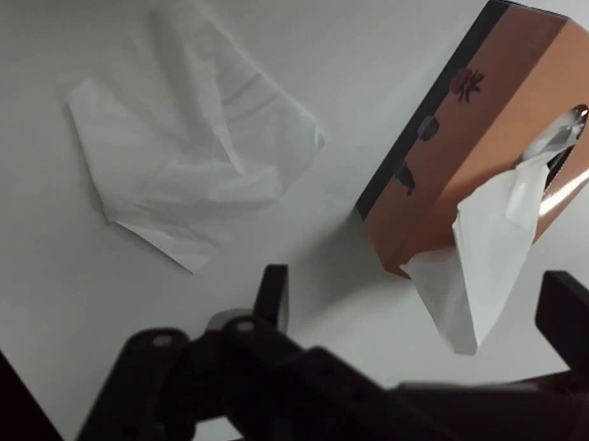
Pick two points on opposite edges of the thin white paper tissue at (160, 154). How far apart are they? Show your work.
Actual size ≈ 21.2 cm
Opposite edges: (103, 211), (256, 62)
Apparent size = √((256 - 103)² + (211 - 62)²) = 214 px
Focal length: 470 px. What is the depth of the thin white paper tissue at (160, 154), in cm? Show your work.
Distance from the camera = focal length · actual size / apparent size = 470 · 21.2 / 214 = 46.6 cm
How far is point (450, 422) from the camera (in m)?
0.09
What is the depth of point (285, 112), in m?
0.44
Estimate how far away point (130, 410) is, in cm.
8.5
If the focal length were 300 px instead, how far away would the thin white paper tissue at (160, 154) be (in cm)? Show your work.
Distance from the camera = focal length · actual size / apparent size = 300 · 21.2 / 214 = 29.7 cm
